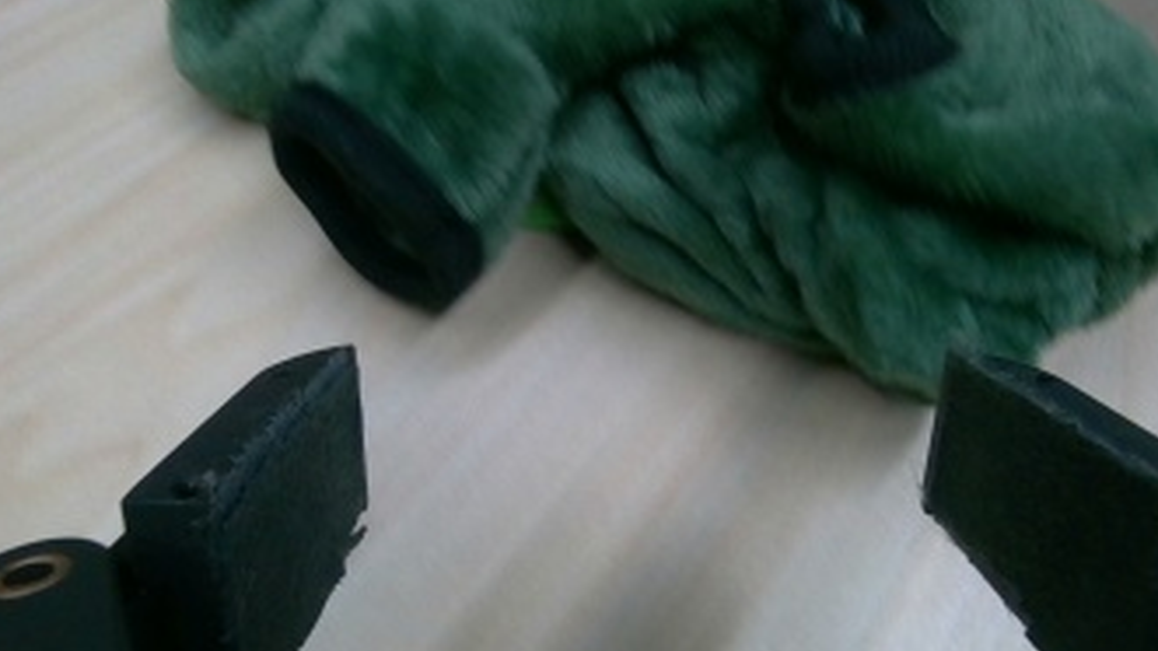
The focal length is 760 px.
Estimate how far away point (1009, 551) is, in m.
0.08
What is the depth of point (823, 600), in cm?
13.9
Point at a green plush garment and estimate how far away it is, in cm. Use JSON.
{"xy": [855, 134], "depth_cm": 12.8}
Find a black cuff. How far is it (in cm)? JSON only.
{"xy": [393, 225], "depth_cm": 14.5}
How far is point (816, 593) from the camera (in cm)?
14.0
